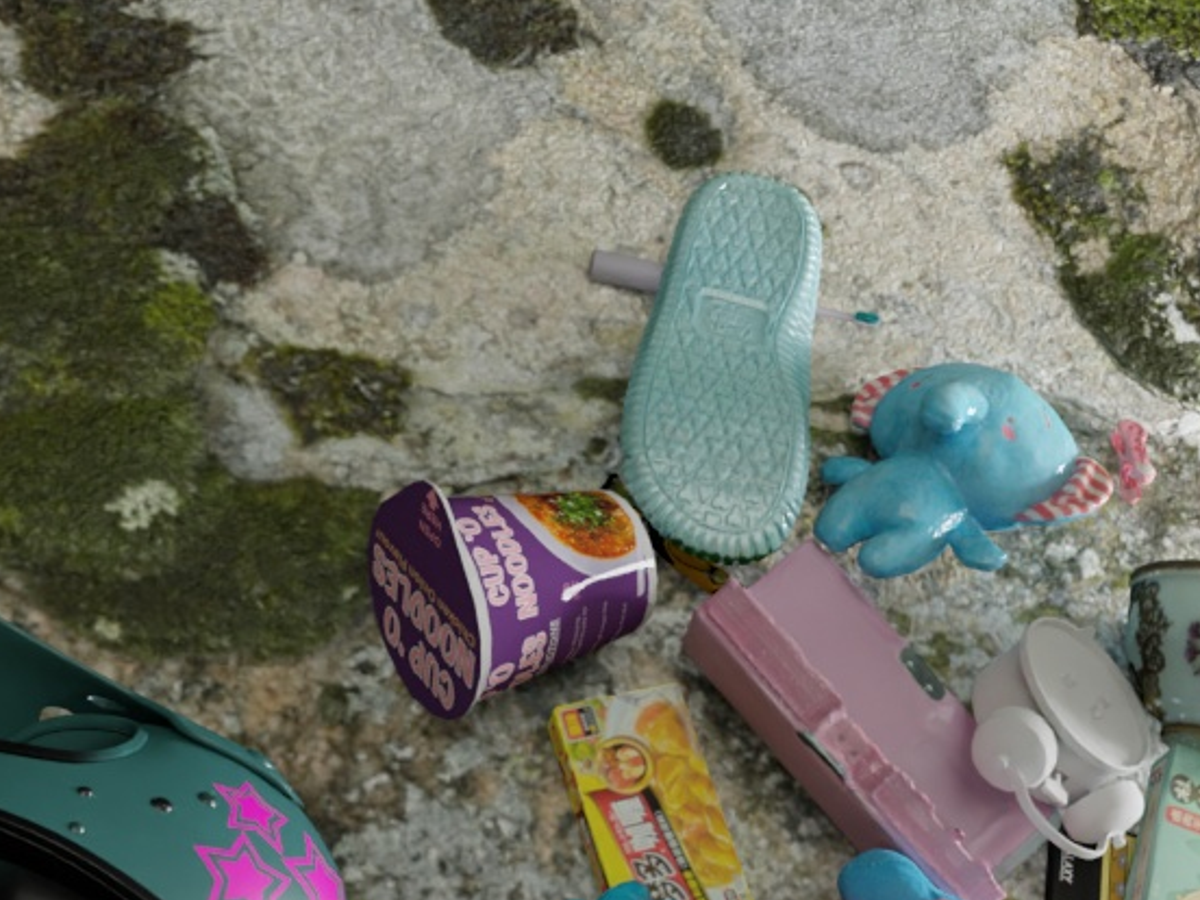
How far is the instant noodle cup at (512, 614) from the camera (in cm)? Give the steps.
Opposite edges: (366, 580), (656, 580)
True size ≈ 15.7 cm
Size in pixels = 656 - 366 = 290 px
Focal length ≈ 1990 px
Depth = focal length * true size / size in pixels = 1990 * 15.7 / 290 = 107.7 cm
